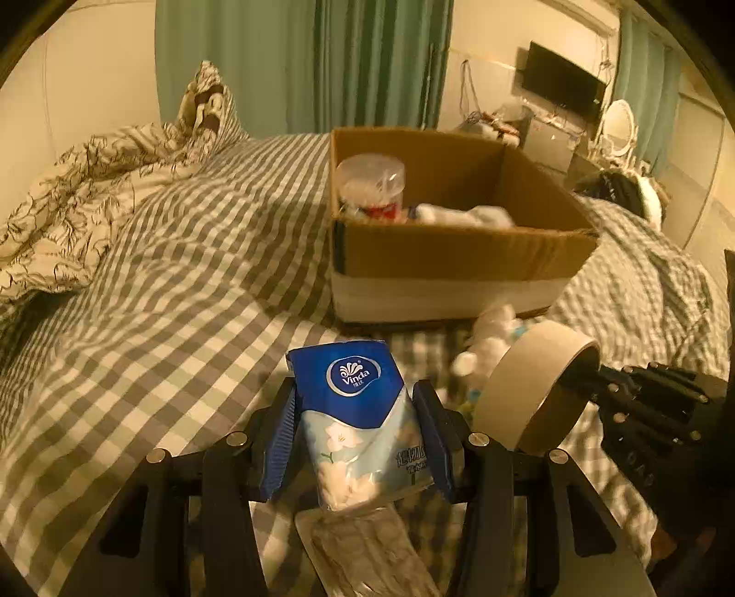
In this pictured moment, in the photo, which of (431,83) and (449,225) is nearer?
(449,225)

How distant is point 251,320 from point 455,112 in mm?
2225

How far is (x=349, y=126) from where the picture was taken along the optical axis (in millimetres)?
1840

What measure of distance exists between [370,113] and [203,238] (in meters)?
2.099

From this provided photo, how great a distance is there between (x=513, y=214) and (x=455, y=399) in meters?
0.236

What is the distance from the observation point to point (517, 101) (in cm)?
136.7

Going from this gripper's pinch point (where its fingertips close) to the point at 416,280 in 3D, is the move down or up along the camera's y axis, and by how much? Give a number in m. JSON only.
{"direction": "up", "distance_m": 0.057}

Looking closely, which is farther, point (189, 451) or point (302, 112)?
point (302, 112)

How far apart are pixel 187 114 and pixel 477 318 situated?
1.903ft

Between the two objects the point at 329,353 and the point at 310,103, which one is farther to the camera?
the point at 310,103

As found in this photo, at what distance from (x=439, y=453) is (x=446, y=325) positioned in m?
0.166

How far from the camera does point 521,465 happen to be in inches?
2.55

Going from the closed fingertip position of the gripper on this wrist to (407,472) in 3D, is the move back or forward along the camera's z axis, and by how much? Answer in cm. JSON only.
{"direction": "back", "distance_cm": 4.1}

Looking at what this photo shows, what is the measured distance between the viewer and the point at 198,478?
0.198ft

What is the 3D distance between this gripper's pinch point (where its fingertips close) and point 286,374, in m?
0.043

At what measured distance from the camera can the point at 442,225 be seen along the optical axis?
149 millimetres

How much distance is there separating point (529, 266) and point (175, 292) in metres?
0.248

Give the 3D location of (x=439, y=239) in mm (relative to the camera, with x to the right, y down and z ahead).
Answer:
(48, -43, 154)

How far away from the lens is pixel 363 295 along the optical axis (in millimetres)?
190

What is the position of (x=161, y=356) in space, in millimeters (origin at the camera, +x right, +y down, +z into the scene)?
(-95, 20, 113)

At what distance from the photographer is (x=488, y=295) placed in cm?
19.9

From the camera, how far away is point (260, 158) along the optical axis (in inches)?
17.21

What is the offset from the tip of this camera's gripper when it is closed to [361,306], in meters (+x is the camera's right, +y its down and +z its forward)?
(0.004, -0.041, 0.069)

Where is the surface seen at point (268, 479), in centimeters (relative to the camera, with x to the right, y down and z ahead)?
(-2.4, 4.5, 6.6)

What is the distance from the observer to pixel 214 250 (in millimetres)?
228

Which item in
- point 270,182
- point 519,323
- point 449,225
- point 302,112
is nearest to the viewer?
point 449,225

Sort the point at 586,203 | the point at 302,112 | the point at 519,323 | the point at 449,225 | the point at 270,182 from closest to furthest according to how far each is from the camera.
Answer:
the point at 449,225, the point at 519,323, the point at 270,182, the point at 586,203, the point at 302,112
